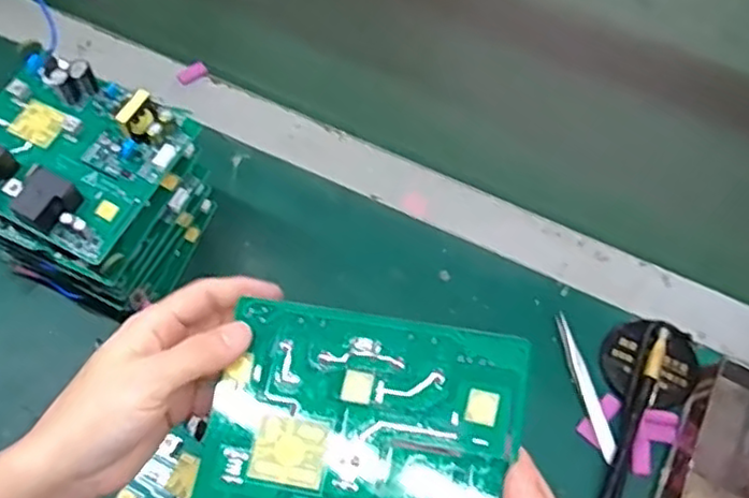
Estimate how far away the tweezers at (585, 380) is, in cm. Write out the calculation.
Edge pixels: (558, 314), (612, 461)
Real size parallel to the image plane ≈ 11.7 cm
Size in the image = √((612 - 558)² + (461 - 314)²) = 157 px
Focal length ≈ 700 px
Depth = focal length · real size / size in the image = 700 · 11.7 / 157 = 52.2 cm
